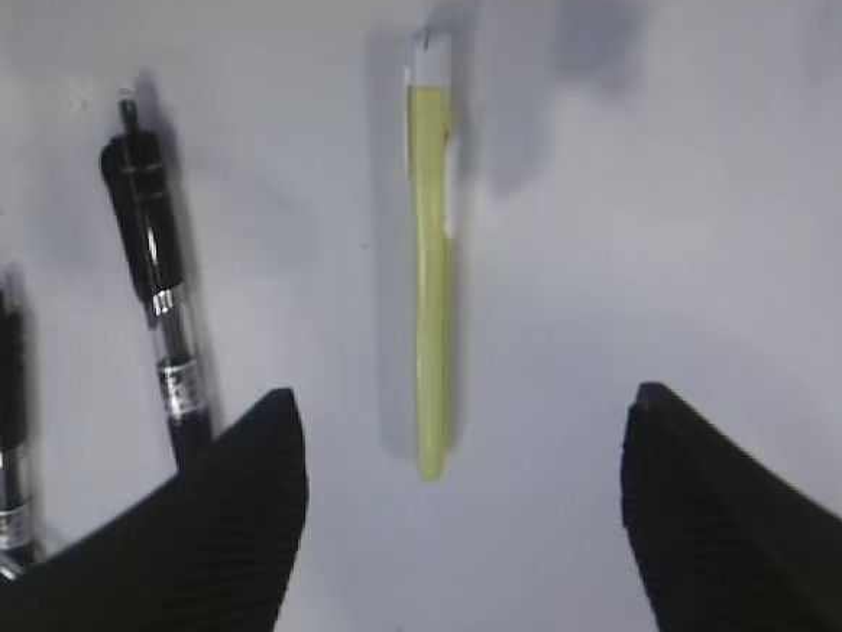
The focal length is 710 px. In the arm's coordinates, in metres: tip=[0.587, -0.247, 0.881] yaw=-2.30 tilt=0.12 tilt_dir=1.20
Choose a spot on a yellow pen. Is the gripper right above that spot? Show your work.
Yellow pen: at (428, 119)
Where the gripper would land: (485, 215)
Error right in the image ≈ -0.014 m
Error up in the image ≈ 0.029 m
Image right, in the arm's axes = (cos(yaw), sin(yaw)) = (cos(-2.30), sin(-2.30)) = (-0.666, -0.746)
Image up, in the arm's axes = (-sin(yaw), cos(yaw)) = (0.746, -0.666)
Move = error right × image right + error up × image up = -0.014 × (-0.666, -0.746) + 0.029 × (0.746, -0.666) = (0.031, -0.009) m
Goal = tip + move = (0.587, -0.247) + (0.031, -0.009) = (0.618, -0.256) m
Length of the move = √(0.031² + (-0.009)²) = 0.032 m
Lined up (within 0.02 m)? 0.032 ≥ 0.02, so no
